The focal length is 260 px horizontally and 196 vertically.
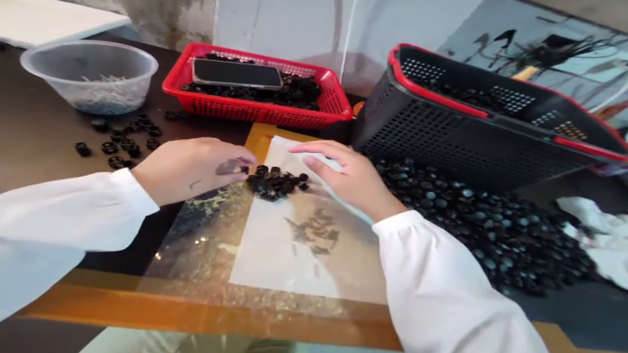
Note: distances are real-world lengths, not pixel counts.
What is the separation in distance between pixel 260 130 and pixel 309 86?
0.205 m

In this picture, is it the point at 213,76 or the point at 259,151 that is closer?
the point at 259,151

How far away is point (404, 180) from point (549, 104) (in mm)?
361

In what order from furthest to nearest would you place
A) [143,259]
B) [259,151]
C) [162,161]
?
1. [259,151]
2. [143,259]
3. [162,161]

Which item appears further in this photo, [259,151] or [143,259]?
[259,151]

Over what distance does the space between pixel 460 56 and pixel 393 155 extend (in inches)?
18.37

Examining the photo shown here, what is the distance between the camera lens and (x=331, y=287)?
0.302 meters

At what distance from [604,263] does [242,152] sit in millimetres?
606

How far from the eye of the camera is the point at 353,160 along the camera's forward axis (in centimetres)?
29.7

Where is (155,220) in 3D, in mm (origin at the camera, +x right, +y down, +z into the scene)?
(-178, 65, 283)

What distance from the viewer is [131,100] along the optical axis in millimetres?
351

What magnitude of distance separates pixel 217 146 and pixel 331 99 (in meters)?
0.319

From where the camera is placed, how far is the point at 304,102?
0.514 meters

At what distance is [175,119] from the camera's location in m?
0.385

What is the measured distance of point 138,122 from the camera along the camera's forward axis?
349mm

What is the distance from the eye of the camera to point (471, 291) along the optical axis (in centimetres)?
26.4

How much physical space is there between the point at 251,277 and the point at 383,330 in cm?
14.7

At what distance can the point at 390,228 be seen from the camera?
0.931ft

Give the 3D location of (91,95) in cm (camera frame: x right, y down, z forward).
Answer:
(-30.5, -14.7, 30.6)

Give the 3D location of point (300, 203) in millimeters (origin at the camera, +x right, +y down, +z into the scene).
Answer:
(-19, 46, 356)

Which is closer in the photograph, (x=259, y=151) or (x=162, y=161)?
(x=162, y=161)

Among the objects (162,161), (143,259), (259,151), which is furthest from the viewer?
(259,151)

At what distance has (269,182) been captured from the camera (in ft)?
1.152
